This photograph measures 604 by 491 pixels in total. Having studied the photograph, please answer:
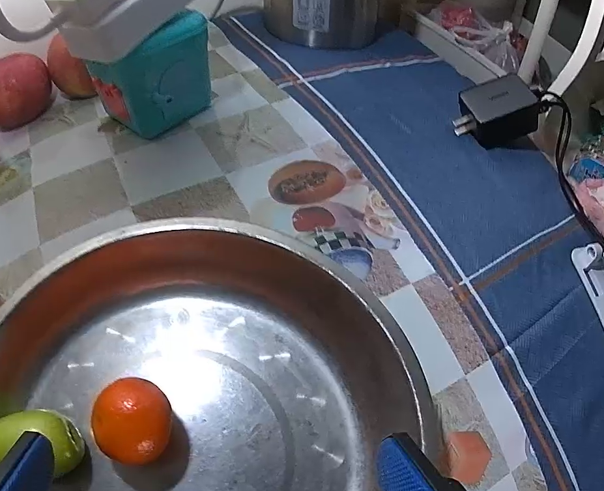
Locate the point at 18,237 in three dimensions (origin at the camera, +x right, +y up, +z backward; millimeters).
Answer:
(-195, 14, -229)

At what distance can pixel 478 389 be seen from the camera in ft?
0.657

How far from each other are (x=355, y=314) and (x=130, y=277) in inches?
4.81

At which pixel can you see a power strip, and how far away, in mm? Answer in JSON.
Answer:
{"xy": [134, 10], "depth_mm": 201}

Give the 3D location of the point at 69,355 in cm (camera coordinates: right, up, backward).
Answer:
(-12.7, -5.8, -18.6)

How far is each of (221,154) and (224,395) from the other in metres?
0.173

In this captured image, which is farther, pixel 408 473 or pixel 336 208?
pixel 336 208

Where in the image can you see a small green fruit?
[6, 441]

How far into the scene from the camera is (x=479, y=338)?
220 mm

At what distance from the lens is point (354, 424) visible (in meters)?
0.182

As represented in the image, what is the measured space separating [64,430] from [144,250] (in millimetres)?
103

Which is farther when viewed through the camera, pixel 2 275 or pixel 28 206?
pixel 28 206

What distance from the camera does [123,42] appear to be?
0.682 feet

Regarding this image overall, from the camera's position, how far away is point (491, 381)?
204 millimetres

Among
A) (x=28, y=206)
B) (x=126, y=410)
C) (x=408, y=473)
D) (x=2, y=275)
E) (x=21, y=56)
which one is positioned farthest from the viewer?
(x=21, y=56)

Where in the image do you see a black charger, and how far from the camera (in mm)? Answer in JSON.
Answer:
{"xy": [498, 111], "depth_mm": 298}

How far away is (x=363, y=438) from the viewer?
0.176 metres

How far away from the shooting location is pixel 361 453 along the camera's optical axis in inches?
6.79

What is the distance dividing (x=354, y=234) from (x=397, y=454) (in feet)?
0.544

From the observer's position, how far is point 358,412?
7.22 inches
